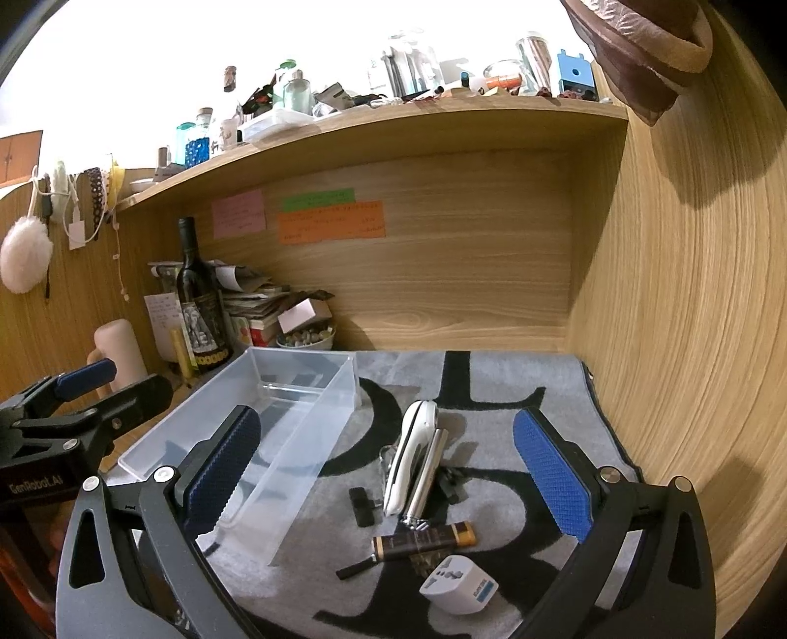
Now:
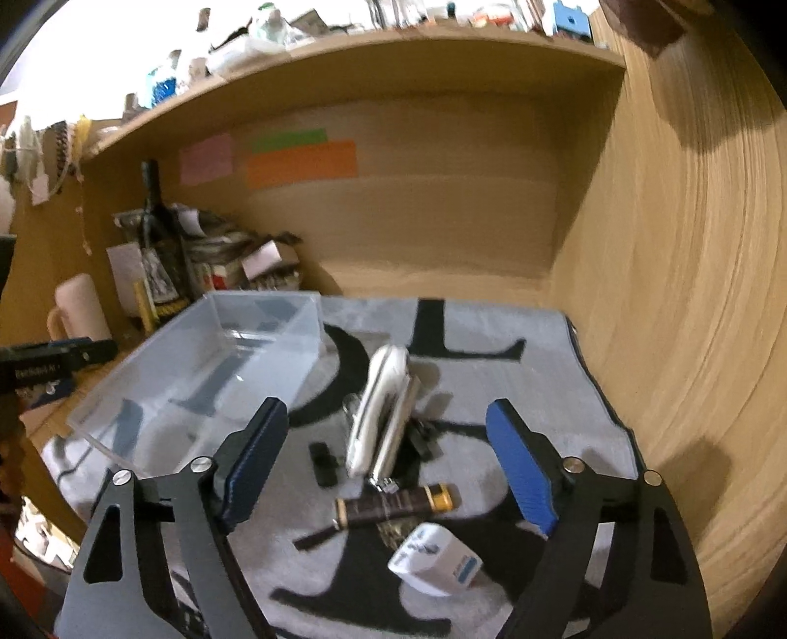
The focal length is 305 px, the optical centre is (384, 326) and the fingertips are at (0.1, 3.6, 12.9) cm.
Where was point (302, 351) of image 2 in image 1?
[339, 404]
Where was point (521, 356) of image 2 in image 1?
[540, 403]
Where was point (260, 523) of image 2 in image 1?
[304, 557]
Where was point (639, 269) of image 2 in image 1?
[645, 318]
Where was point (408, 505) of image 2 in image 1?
[437, 540]
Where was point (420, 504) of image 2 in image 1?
[448, 539]
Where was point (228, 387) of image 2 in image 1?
[270, 436]
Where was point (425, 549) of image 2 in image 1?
[450, 575]
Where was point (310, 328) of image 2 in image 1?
[346, 383]
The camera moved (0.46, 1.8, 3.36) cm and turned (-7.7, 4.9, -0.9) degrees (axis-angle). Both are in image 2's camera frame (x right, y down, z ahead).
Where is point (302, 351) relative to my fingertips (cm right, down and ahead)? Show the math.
In image 1: (339, 404)
Lens distortion: too large to triangulate
Depth by eye ~ 32.5 cm
Right of the camera ~ -9.1 cm
Down from the camera ~ 2.8 cm
Offset = (right, down, depth) - fingertips = (-9.1, 2.8, 32.5) - (0.1, 3.6, 12.9) = (-9.2, -0.8, 19.6) cm
Between the fingers? no
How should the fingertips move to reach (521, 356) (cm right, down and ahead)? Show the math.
In image 1: (540, 403)
Lens distortion: too large to triangulate
Depth by eye ~ 33.8 cm
Right of the camera ~ 16.3 cm
Down from the camera ~ 3.5 cm
Offset = (right, down, depth) - fingertips = (16.3, 3.5, 33.8) - (0.1, 3.6, 12.9) = (16.2, -0.1, 20.9) cm
Between the fingers? no
